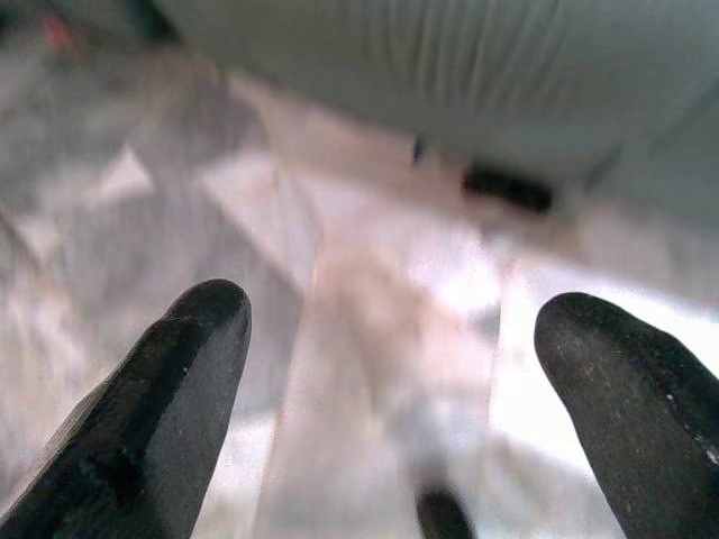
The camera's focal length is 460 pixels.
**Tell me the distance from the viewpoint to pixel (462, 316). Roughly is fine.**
29 inches

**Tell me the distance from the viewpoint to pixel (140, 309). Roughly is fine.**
32 inches

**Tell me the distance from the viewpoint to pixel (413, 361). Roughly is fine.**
28 inches

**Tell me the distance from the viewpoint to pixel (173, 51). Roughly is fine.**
35 inches

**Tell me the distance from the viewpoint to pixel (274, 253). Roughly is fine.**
32 inches

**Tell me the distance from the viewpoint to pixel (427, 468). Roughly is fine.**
26 inches

